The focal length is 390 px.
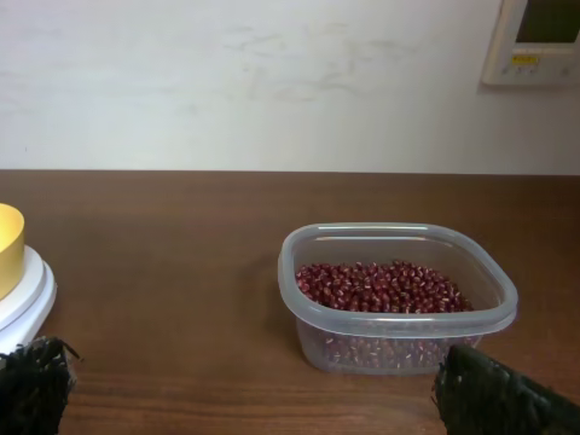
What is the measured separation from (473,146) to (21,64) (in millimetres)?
681

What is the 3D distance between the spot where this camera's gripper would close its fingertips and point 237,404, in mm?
201

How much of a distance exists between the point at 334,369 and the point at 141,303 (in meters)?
0.178

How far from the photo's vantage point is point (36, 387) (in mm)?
78

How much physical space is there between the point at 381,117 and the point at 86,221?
0.439m

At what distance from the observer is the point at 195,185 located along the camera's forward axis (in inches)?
22.39

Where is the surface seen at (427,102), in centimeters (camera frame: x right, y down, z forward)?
(20.1, -17.0, 59.4)

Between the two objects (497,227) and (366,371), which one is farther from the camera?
(497,227)

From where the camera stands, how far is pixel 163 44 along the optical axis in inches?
20.60

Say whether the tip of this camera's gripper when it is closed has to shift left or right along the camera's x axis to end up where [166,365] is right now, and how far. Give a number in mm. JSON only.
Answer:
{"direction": "left", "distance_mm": 86}

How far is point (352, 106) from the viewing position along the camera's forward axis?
0.589 metres

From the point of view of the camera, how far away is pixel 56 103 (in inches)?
21.57

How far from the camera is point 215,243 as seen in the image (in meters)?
0.441

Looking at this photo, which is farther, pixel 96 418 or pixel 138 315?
pixel 138 315

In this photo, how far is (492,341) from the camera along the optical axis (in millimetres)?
338

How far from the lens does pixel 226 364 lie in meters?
0.297

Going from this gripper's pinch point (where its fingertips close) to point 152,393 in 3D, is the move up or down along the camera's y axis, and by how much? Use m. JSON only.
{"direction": "down", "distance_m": 0.090}

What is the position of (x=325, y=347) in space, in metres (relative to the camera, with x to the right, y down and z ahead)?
(0.025, 0.092, 0.279)

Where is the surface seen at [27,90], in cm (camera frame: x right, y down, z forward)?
(-38.1, -18.5, 53.5)

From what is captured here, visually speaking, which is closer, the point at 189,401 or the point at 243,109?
the point at 189,401

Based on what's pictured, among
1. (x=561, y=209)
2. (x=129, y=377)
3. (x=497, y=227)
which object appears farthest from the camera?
(x=561, y=209)

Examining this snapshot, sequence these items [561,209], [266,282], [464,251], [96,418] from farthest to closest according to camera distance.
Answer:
[561,209] > [266,282] > [464,251] > [96,418]

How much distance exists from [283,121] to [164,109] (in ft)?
0.581

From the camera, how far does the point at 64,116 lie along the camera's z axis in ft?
1.834

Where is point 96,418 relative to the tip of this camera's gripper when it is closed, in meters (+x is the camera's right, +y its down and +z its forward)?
(-0.121, 0.100, 0.156)

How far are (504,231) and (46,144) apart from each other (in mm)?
656

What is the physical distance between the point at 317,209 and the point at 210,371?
11.08 inches
